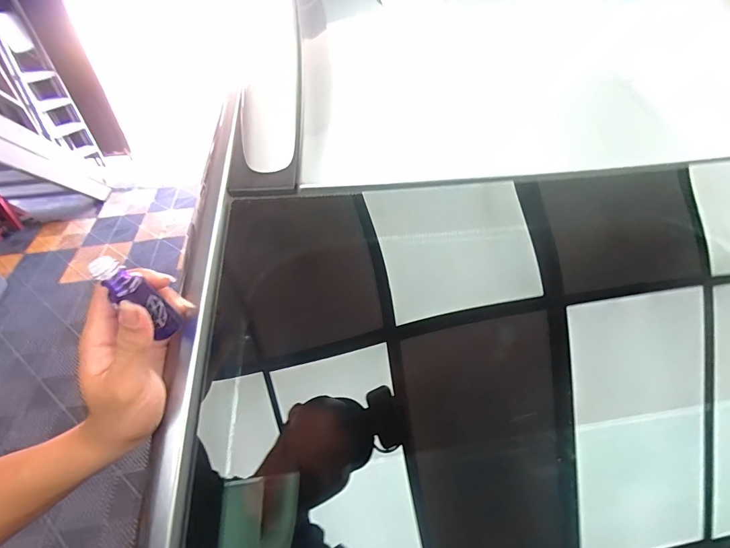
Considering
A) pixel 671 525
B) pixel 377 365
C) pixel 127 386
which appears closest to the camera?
pixel 127 386

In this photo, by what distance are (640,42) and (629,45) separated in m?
0.023

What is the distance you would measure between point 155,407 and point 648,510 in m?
1.262

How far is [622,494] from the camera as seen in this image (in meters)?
1.046

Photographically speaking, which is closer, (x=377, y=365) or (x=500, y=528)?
(x=377, y=365)

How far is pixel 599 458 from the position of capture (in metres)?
1.081

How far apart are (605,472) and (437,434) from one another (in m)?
0.464

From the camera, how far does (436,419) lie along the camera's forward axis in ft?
3.894

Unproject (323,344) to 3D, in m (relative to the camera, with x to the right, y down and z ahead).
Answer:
(-0.090, 0.154, 0.841)

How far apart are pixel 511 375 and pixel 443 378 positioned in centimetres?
20.0

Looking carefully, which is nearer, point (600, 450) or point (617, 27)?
point (617, 27)

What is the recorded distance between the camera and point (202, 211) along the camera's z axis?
0.407 metres

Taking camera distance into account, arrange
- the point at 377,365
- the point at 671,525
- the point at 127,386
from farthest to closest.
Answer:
the point at 671,525 > the point at 377,365 > the point at 127,386

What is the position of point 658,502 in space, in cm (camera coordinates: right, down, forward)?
(75.8, 59.0, 99.6)

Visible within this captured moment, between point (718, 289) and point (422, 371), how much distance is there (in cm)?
84.2

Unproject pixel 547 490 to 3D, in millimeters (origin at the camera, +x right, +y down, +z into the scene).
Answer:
(498, 591, 1052)

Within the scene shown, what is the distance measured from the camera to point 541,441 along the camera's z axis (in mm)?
1069

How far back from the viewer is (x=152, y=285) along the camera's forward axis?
0.298m

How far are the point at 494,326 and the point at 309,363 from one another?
0.576 meters

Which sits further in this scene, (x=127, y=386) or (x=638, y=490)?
(x=638, y=490)

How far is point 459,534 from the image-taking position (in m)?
1.108

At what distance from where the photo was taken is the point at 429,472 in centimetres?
116.6

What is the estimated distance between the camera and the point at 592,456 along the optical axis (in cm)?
109.1
